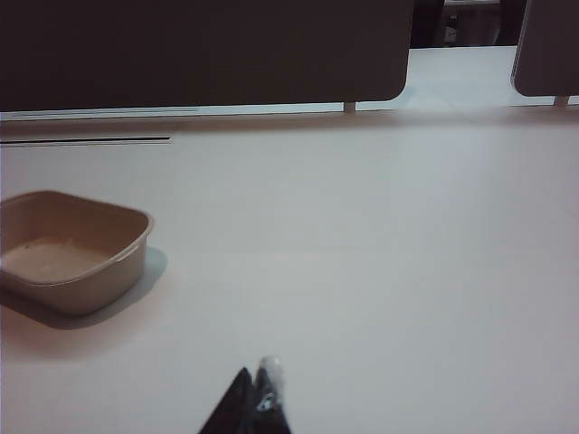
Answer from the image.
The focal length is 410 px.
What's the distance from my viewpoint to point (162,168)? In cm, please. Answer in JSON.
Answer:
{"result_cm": 59.6}
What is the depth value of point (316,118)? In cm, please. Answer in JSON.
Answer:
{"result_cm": 78.2}
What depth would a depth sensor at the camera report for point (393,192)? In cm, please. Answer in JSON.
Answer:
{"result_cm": 50.8}
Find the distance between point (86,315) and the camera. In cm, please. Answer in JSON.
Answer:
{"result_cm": 33.6}
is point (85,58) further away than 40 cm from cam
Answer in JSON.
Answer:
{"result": true}
